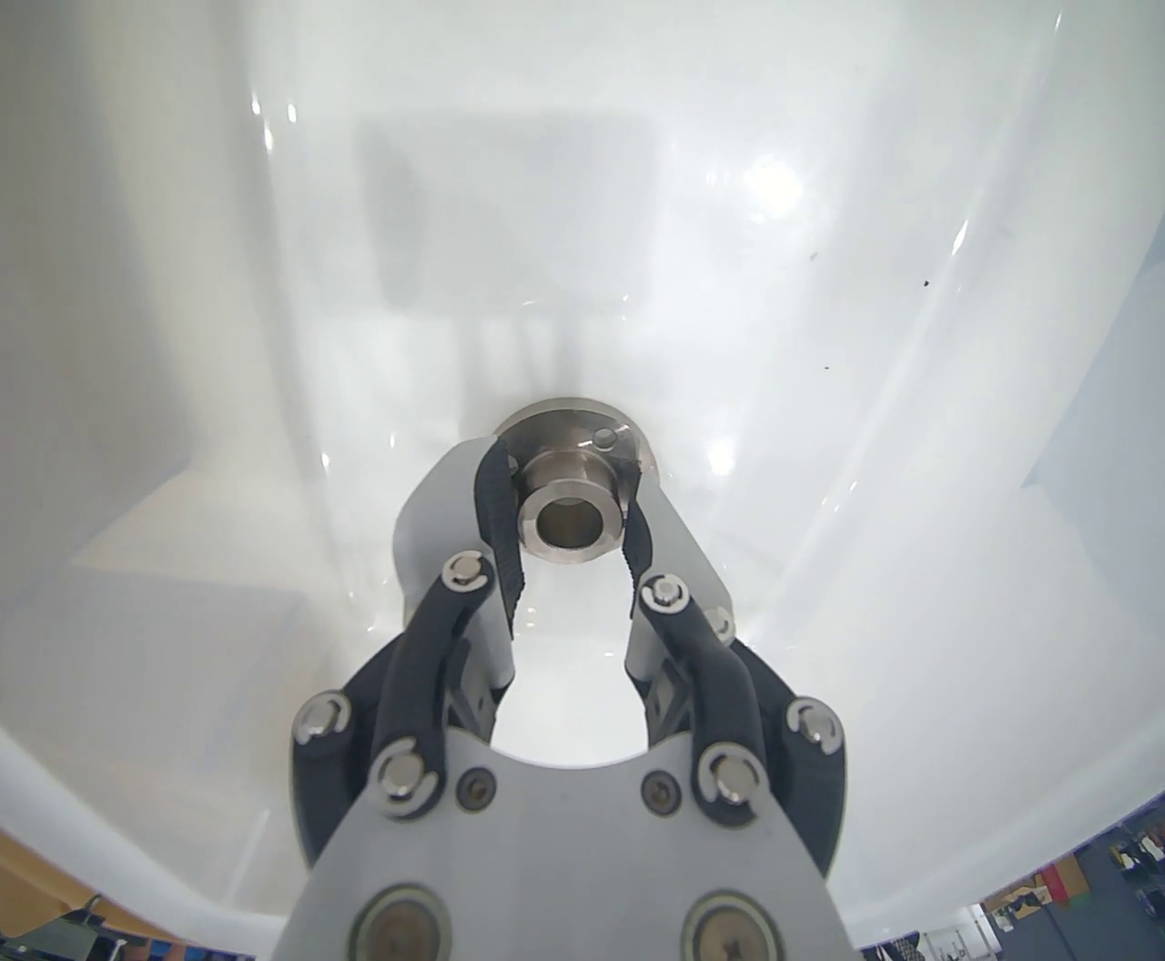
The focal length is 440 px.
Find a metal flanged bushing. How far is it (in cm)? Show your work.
Position in the image: (580, 459)
Endpoints: (563, 399), (599, 555)
Size in the image = sqrt((599 - 563)**2 + (555 - 399)**2) = 160 px
True size ~ 4.6 cm
Distance from the camera = focal length * true size / size in the image = 440 * 4.6 / 160 = 12.6 cm
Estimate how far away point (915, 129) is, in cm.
9.1
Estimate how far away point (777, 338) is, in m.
0.117
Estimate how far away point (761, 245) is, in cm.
10.5
